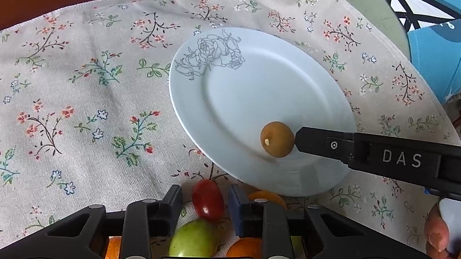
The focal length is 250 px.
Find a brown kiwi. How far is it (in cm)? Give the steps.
Position in the image: (277, 139)
Edge pixels: (268, 123), (287, 155)
Size in the image = sqrt((287 - 268)**2 + (155 - 123)**2) = 37 px
Real size ~ 3.0 cm
Distance = focal length * real size / size in the image = 250 * 3.0 / 37 = 20.3 cm
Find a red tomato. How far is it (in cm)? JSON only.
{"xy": [207, 199], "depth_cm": 14.9}
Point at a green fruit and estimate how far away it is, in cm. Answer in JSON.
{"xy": [194, 238], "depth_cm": 13.4}
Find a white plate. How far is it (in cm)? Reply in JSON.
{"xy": [250, 89], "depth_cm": 23.7}
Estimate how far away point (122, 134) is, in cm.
18.2
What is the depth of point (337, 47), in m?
0.306
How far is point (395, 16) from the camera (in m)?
0.215
